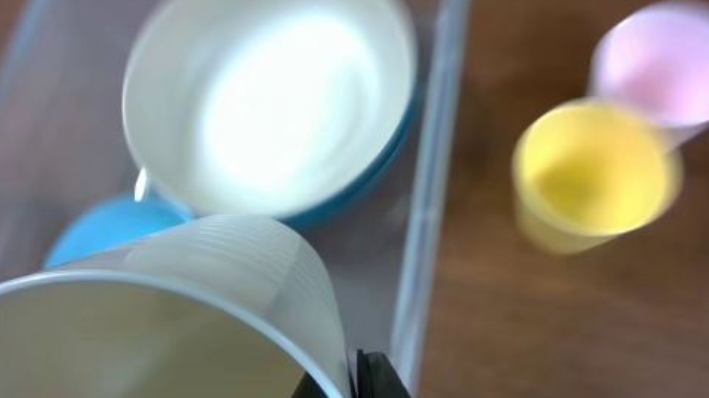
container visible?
Yes

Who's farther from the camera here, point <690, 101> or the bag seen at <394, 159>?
Not in frame

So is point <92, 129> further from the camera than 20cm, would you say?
Yes

